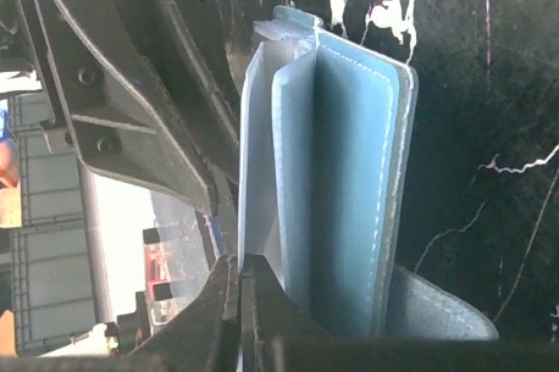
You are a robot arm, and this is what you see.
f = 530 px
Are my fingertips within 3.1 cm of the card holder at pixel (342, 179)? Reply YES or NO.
NO
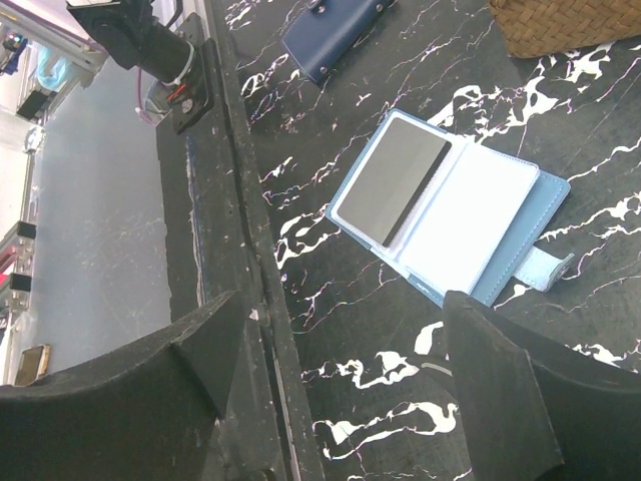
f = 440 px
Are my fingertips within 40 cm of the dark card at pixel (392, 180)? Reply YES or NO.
YES
